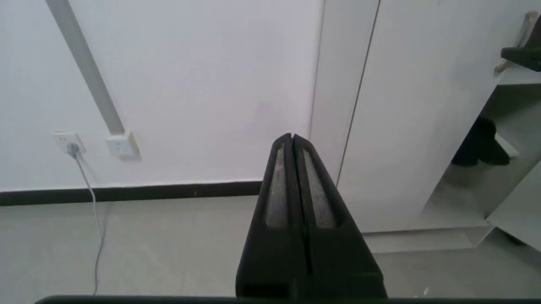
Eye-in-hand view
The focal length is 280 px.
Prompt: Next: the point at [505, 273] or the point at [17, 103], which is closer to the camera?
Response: point at [17, 103]

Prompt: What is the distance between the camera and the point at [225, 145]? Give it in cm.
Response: 65.1

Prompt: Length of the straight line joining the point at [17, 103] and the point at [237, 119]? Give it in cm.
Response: 44.0

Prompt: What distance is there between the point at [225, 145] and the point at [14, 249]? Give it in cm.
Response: 55.8

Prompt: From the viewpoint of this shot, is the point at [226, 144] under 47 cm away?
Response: no

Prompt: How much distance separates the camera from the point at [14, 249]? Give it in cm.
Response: 65.0

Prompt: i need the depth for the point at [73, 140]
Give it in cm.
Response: 60.9

